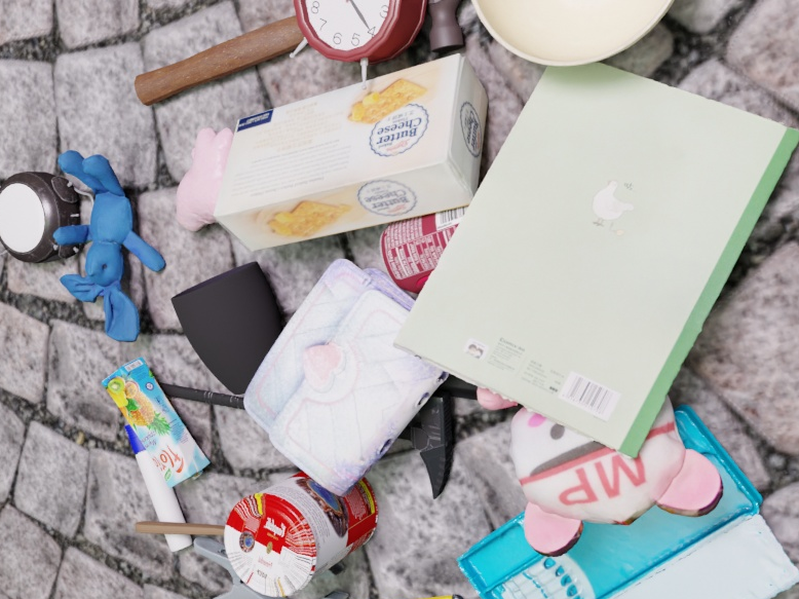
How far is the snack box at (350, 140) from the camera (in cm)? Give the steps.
Endpoints: (217, 199), (485, 123)
Physical span: about 21.8 cm
Span in pixels = sqrt((485 - 217)^2 + (199 - 123)^2) = 279 px
Focal length: about 940 px
Depth = focal length * physical span / span in pixels = 940 * 21.8 / 279 = 73.4 cm
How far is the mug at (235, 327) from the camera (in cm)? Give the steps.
Endpoints: (193, 285), (244, 393)
Physical span: about 10.6 cm
Span in pixels = sqrt((244 - 193)^2 + (393 - 285)^2) = 119 px
Depth = focal length * physical span / span in pixels = 940 * 10.6 / 119 = 83.7 cm
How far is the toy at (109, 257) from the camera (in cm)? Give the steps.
Endpoints: (65, 151), (135, 340)
Physical span: about 19.1 cm
Span in pixels = sqrt((135 - 65)^2 + (340 - 151)^2) = 202 px
Depth = focal length * physical span / span in pixels = 940 * 19.1 / 202 = 88.9 cm
